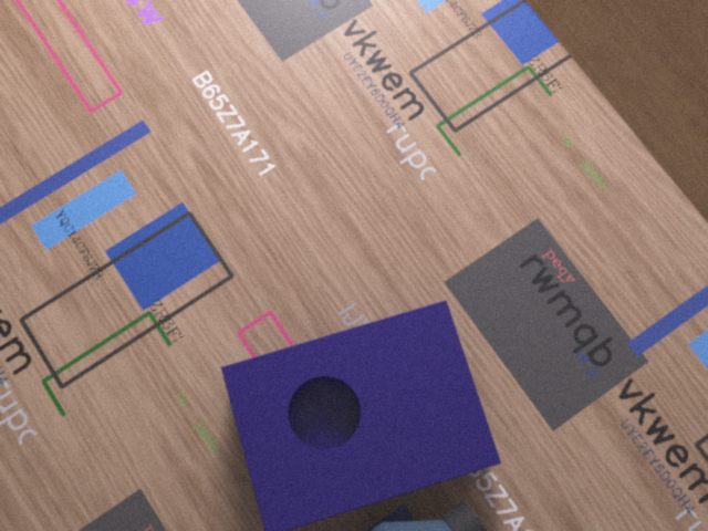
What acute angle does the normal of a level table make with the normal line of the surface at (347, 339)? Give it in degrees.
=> 0
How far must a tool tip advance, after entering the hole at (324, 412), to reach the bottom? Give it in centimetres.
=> 2.0
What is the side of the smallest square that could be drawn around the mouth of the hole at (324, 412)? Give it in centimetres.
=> 3.8
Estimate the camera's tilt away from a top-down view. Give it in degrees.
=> 15
